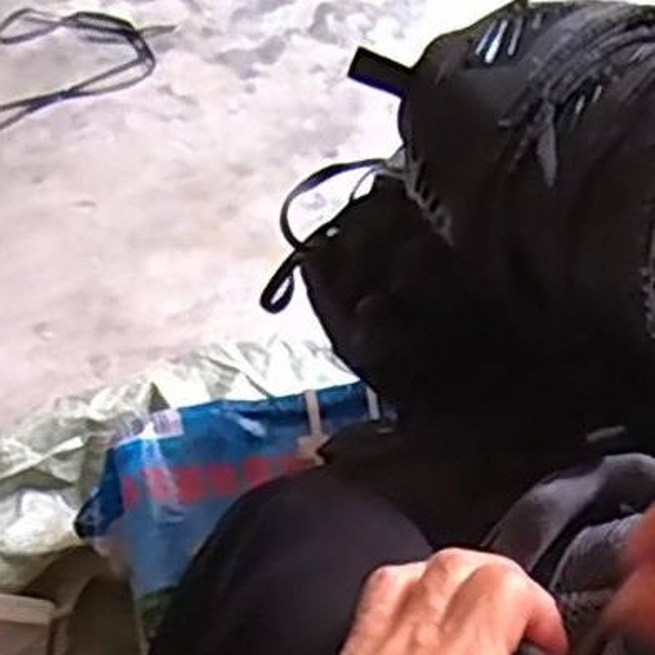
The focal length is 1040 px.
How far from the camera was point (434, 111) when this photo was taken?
1.639ft

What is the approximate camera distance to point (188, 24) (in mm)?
1427

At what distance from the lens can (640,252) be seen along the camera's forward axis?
1.314 ft

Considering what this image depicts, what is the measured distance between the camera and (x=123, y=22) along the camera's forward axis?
4.655ft

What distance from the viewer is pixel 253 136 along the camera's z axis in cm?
129.0

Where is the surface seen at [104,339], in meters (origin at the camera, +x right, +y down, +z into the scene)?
(-0.222, 0.014, 1.060)

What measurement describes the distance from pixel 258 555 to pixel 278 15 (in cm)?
117.7

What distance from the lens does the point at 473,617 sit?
11.41 inches

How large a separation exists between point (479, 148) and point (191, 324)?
648 mm

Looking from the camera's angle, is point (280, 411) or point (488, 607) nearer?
point (488, 607)

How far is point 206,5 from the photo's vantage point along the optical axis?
1.46 metres

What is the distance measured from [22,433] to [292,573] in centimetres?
52.2

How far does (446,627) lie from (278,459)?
453 mm

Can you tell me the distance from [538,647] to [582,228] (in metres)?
0.19

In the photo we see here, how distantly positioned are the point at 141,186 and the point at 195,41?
28.5 cm

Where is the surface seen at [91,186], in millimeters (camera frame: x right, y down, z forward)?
(-262, -153, 1209)

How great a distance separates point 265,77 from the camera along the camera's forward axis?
4.477 ft

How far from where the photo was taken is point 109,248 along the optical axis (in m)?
1.14

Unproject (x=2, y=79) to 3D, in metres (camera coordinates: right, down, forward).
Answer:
(-0.395, -0.298, 1.345)
